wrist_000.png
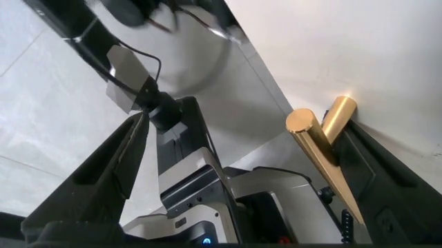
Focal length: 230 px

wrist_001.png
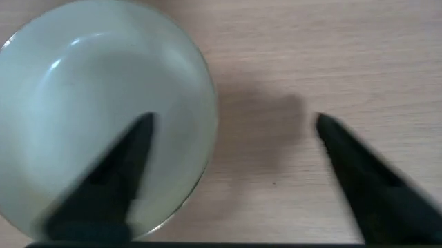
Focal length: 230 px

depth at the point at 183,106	16.3 cm
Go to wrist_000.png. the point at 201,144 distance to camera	49.1 cm
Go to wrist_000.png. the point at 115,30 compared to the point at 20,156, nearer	the point at 115,30
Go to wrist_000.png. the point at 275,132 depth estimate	95.0 cm
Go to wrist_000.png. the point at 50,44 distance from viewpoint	57.2 cm
